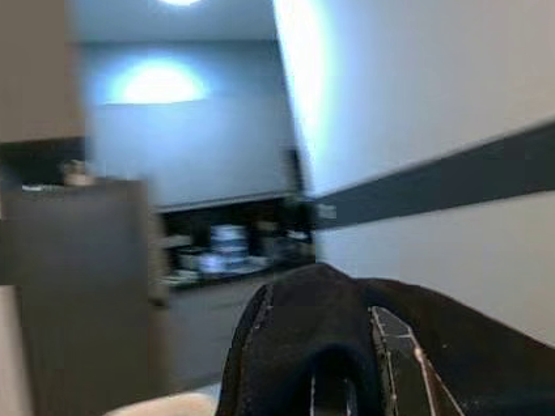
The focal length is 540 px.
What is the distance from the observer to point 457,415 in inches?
2.89

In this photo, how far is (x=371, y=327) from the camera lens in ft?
0.30

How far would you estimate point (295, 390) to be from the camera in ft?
0.26

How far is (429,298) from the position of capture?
0.451 ft

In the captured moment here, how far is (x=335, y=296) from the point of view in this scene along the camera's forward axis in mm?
104

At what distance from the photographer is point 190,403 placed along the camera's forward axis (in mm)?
1070

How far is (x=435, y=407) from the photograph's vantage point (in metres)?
0.07

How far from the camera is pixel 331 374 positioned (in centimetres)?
7.9
